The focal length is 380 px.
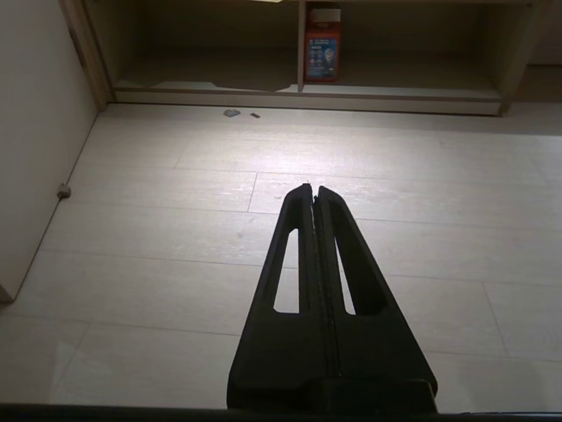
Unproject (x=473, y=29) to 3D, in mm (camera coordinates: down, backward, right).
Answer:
(-827, -1727, 875)

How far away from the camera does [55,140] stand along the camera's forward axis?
1.180m

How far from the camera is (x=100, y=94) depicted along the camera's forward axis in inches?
60.04

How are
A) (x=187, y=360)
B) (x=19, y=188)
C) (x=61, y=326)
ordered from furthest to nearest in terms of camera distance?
(x=19, y=188)
(x=61, y=326)
(x=187, y=360)

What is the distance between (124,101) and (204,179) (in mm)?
665

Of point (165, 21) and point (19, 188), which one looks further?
point (165, 21)

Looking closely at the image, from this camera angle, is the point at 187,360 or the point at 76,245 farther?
the point at 76,245

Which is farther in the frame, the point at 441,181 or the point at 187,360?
the point at 441,181

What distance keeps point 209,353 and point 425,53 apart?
163.7 centimetres

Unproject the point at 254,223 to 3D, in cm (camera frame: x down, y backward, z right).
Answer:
(3.3, -107.2, -7.4)

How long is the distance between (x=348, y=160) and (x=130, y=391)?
92.1 centimetres

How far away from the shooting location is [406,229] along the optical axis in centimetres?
104.5

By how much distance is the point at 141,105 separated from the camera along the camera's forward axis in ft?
5.192

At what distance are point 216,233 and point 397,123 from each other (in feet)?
2.770

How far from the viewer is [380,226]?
1054mm

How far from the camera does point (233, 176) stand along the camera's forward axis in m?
1.228

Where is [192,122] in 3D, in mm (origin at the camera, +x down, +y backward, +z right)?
(-344, -1484, -344)

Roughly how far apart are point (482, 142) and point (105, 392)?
53.96 inches

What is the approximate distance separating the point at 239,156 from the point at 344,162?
356 mm

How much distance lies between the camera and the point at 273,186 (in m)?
1.190

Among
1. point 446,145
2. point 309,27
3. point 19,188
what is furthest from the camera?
point 309,27

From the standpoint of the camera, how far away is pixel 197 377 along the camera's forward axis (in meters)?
0.767

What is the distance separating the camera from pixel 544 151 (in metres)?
1.313
